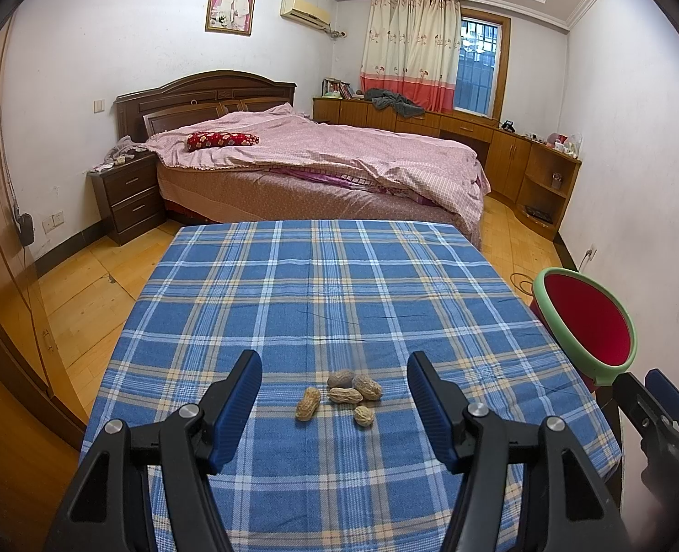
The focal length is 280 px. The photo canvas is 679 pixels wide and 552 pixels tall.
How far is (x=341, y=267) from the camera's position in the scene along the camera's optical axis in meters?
0.409

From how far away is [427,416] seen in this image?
0.277ft

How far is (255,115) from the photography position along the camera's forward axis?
2.145 metres

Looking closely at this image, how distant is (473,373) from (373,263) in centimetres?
22.2

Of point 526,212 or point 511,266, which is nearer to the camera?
point 511,266

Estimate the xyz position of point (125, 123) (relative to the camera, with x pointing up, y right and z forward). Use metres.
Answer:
(1.079, -1.491, 1.320)

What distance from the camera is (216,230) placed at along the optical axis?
18.91 inches

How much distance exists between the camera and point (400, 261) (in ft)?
1.417

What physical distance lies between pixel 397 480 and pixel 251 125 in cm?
235.7

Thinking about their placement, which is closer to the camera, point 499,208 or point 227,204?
point 227,204

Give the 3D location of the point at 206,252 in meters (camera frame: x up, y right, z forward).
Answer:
(0.038, -0.214, 0.418)

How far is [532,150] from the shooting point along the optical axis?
204.2 cm

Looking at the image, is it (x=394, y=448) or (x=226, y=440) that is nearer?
(x=226, y=440)

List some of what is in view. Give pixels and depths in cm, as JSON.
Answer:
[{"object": "pink cover", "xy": [323, 163], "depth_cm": 105.8}, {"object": "walnut", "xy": [341, 395], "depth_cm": 22.9}, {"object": "dark nightstand", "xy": [129, 197], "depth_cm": 135.6}, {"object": "blue plaid tablecloth", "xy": [323, 300], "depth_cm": 34.5}]

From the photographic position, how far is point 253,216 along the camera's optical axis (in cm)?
125.5

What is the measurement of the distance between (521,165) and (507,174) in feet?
0.651

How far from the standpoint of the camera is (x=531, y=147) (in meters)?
2.057

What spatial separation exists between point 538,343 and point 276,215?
109.8cm
